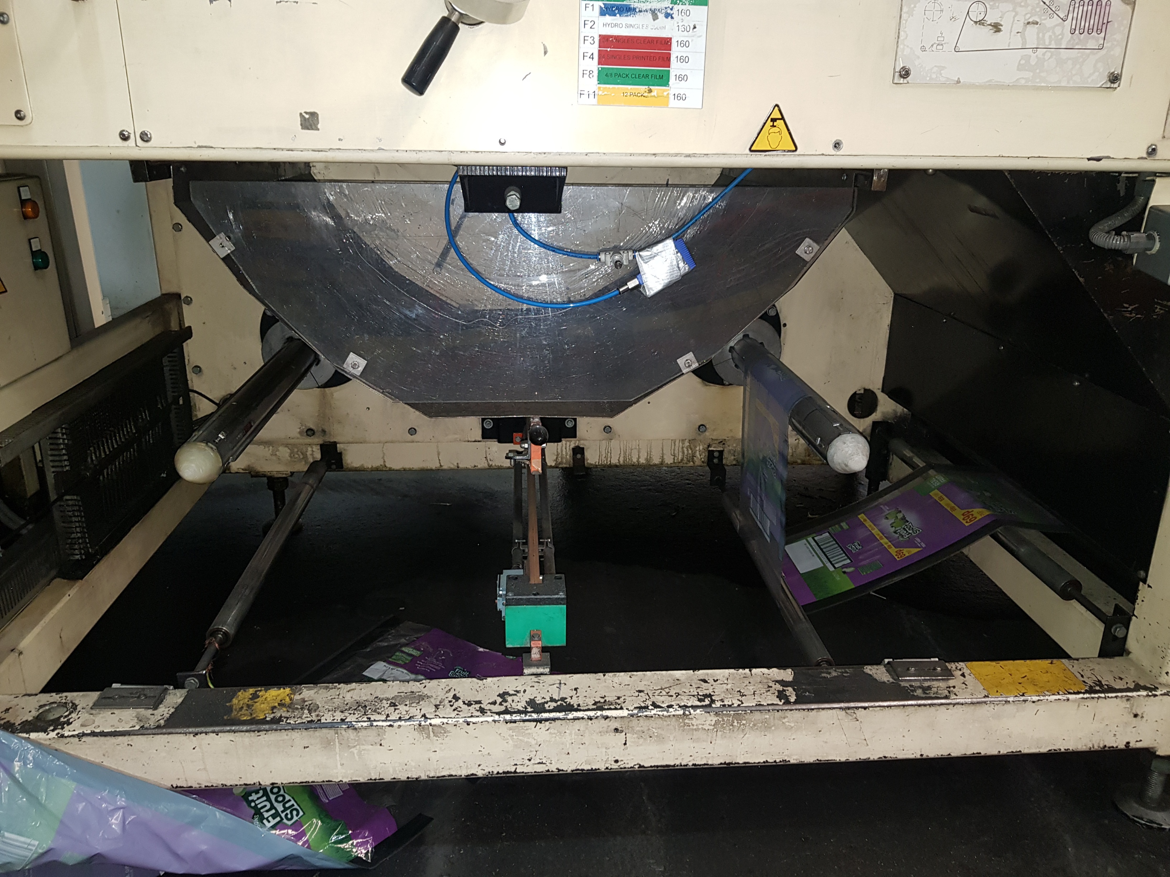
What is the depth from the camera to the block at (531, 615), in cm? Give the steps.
Edges: (526, 574), (526, 647)
Actual size across the line of sight: about 11.0 cm
Apparent size = 647 - 574 = 73 px
Focal length: about 880 px
Depth = focal length * actual size / apparent size = 880 * 11.0 / 73 = 132.6 cm
